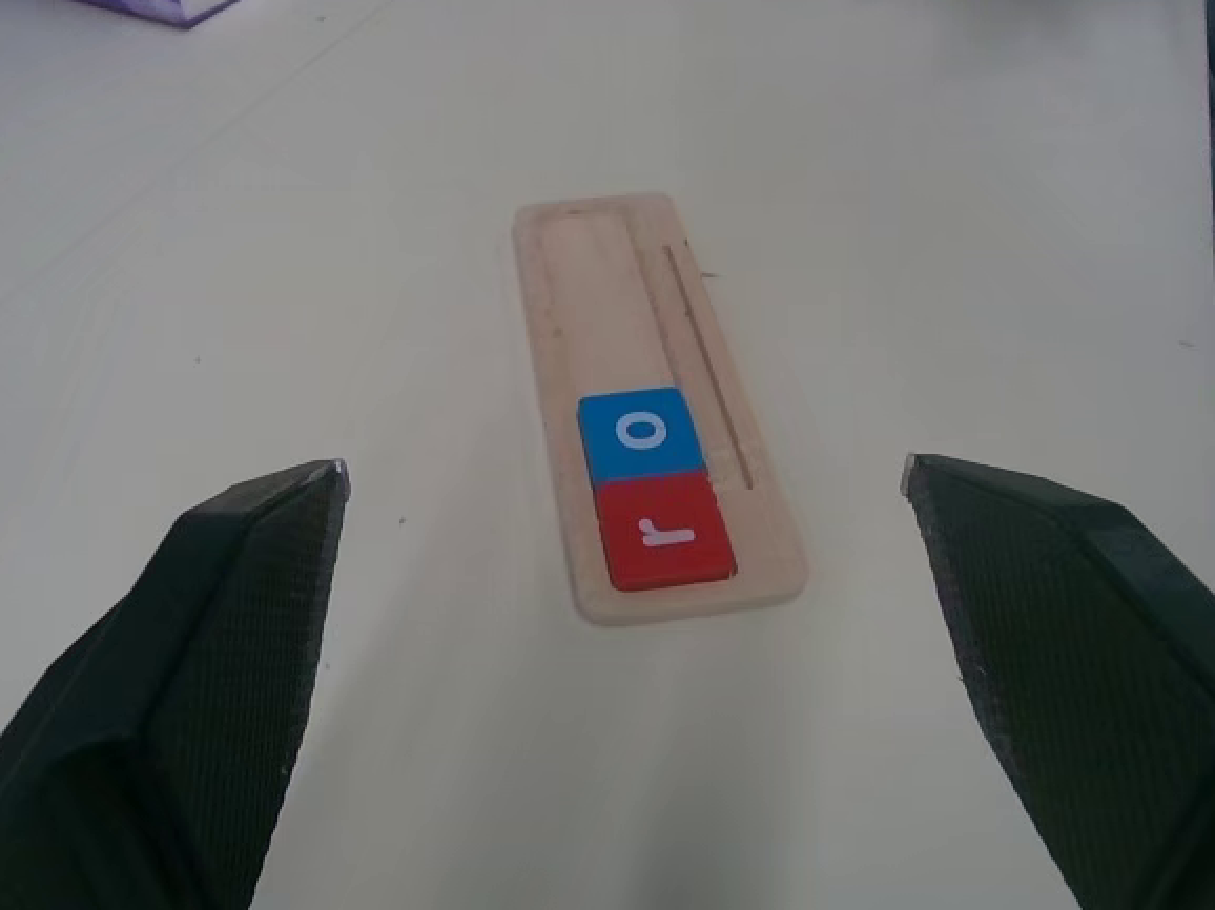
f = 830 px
In the real world, how wide is the blue block near (635, 431)? (in mm) 31 mm
Ignore everything else; how wide is the pale wooden tray? (in mm) 59 mm
